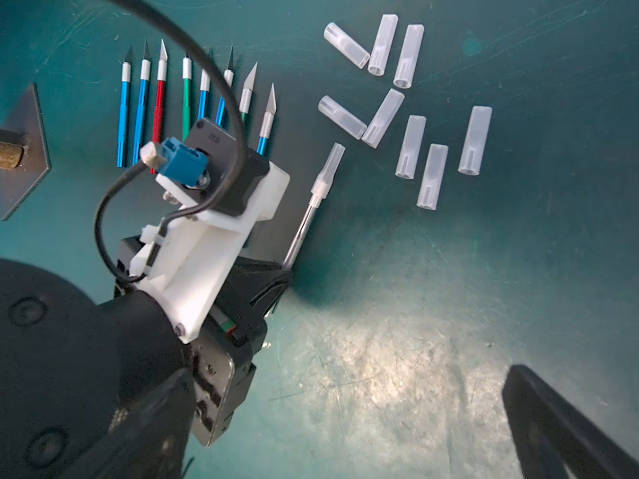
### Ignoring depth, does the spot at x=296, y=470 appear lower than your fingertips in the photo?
Yes.

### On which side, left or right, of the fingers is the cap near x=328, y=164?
My answer: left.

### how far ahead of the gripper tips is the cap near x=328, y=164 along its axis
Estimated 17.5 cm.

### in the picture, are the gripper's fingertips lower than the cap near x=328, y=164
Yes.

